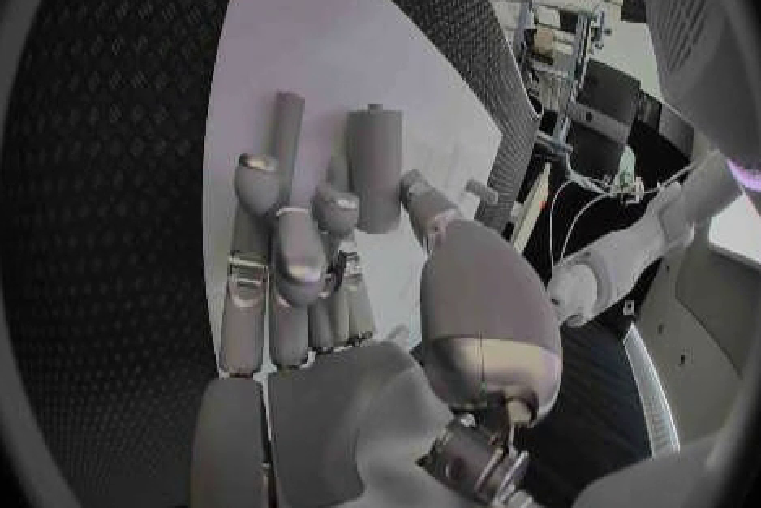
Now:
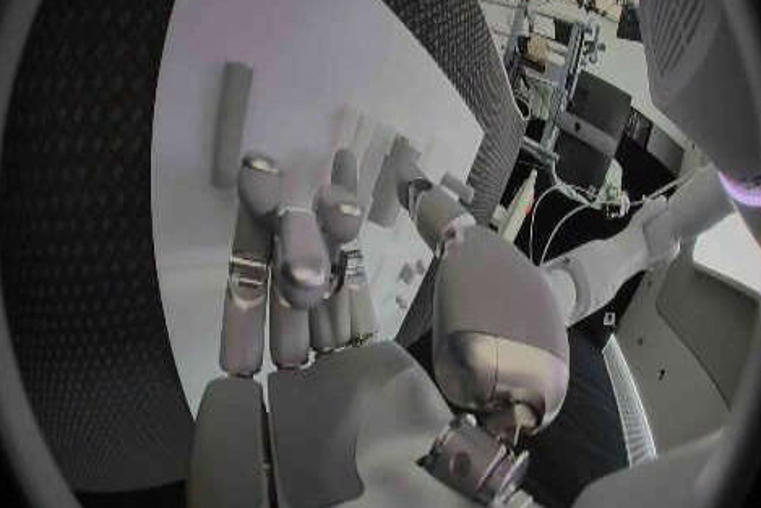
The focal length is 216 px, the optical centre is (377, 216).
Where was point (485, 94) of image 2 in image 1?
[501, 95]
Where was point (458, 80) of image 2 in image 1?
[475, 83]
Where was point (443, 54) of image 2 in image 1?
[461, 59]
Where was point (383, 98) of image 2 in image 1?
[408, 108]
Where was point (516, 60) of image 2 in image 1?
[524, 54]
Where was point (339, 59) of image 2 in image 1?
[367, 73]
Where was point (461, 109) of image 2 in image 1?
[479, 112]
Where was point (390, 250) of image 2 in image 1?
[416, 256]
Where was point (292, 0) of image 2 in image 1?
[320, 17]
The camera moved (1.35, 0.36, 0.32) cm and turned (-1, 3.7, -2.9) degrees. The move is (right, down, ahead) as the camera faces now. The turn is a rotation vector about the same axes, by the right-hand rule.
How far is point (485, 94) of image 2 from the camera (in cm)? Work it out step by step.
Match in image 1: (501, 95)
Lens distortion: too large to triangulate
Depth ≈ 29.2 cm
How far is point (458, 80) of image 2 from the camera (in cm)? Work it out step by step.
Match in image 1: (475, 83)
Lens distortion: too large to triangulate
Depth ≈ 22.9 cm
